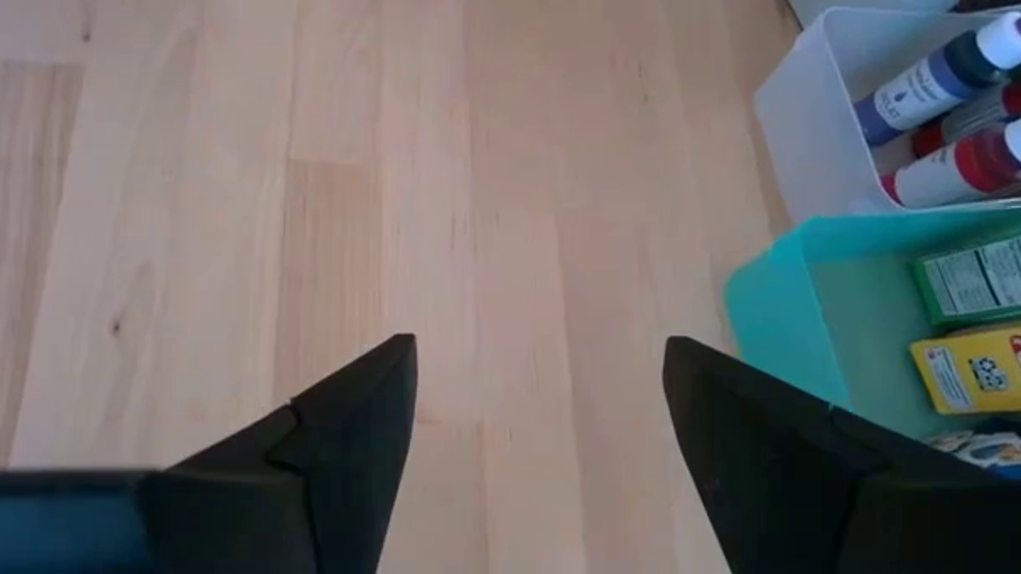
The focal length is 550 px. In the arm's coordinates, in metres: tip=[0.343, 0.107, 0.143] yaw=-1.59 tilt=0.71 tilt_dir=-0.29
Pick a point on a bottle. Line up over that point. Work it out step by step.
Bottle: pixel (964, 66)
Where the gripper would land: (441, 411)
Gap right in the picture: about 0.285 m
Gap up in the picture: about 0.191 m
Picture right, in the arm's axes = (cos(yaw), sin(yaw)) = (cos(-1.59), sin(-1.59)) = (-0.019, -1.000)
Picture up, in the arm's axes = (-sin(yaw), cos(yaw)) = (1.000, -0.019)
Move = gap right * picture right + gap up * picture up = 0.285 * (-0.019, -1.000) + 0.191 * (1.000, -0.019) = (0.186, -0.289) m
Target = tip + move = (0.343, 0.107) + (0.186, -0.289) = (0.529, -0.182) m
Length of the move = sqrt(0.186^2 + (-0.289)^2) = 0.344 m
Lined up before the move (within 0.02 m)? 0.344 >= 0.02, so no
